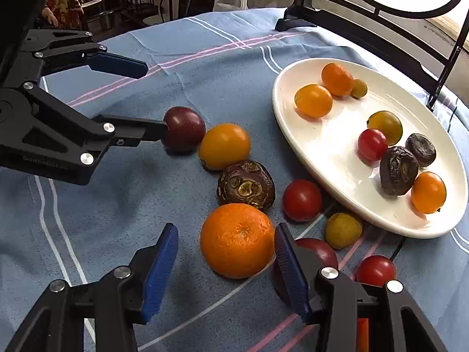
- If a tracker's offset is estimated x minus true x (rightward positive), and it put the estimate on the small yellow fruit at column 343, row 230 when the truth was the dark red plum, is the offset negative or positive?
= positive
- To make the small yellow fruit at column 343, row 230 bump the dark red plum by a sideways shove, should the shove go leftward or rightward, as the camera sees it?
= leftward
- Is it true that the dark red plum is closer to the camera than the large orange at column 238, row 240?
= no
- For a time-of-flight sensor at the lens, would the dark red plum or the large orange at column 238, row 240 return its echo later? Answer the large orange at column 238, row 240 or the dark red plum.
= the dark red plum
